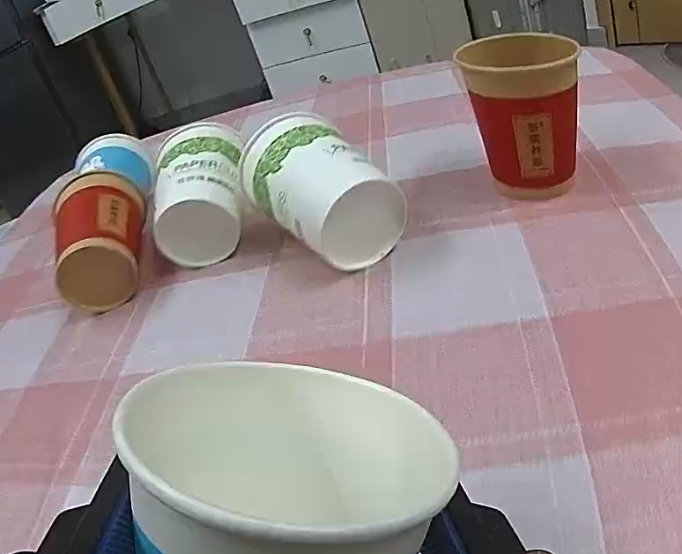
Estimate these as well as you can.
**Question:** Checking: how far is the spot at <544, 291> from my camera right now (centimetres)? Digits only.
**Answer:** 24.4

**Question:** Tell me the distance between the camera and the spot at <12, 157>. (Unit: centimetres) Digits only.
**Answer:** 179.2

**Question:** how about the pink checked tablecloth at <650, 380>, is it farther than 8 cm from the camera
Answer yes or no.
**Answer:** yes

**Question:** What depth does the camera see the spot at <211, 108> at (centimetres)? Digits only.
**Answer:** 217.0

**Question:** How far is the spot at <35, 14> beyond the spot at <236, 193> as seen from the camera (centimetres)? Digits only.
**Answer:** 120.0

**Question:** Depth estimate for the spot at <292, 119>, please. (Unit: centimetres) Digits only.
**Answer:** 31.3

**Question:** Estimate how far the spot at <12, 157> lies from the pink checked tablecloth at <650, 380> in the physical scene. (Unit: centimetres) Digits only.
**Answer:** 218.0

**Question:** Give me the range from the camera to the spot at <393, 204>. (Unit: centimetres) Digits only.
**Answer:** 28.1

